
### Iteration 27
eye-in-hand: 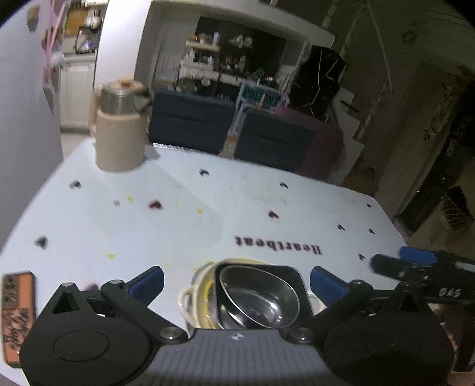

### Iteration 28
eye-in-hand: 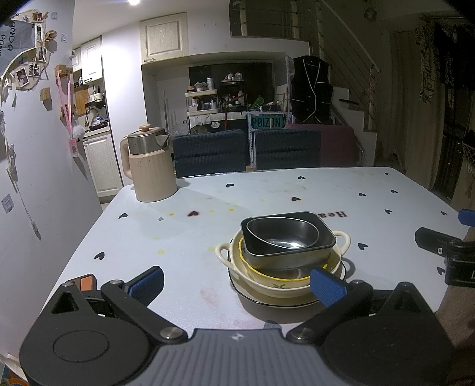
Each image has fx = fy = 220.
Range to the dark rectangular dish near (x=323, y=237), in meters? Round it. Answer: 0.31
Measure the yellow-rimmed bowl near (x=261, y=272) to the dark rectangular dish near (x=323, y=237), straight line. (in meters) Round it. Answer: 0.11
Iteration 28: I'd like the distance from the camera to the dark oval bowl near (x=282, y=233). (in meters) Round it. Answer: 0.37
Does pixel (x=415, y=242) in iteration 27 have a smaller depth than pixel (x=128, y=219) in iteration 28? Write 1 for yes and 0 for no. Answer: 0
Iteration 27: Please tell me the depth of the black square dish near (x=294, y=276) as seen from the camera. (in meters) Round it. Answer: 0.32
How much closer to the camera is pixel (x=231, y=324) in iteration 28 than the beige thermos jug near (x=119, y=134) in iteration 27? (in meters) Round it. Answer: 0.14
